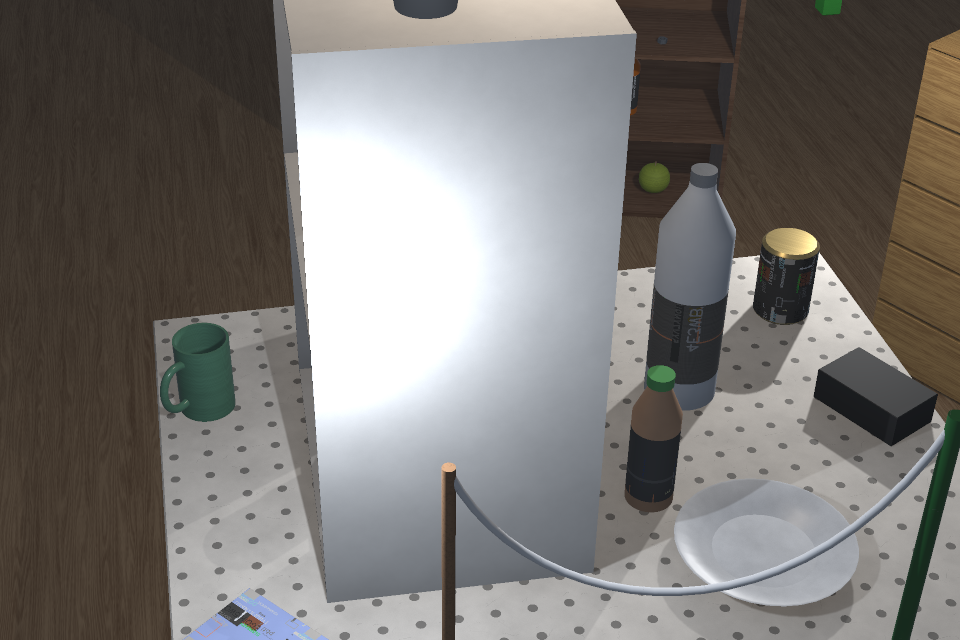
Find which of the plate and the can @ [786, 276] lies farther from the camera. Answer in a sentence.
The can is further away.
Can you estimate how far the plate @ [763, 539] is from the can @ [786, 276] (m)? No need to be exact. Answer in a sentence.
That's roughly 0.4m.
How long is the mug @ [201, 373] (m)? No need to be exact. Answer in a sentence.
It's about 0.1m long.
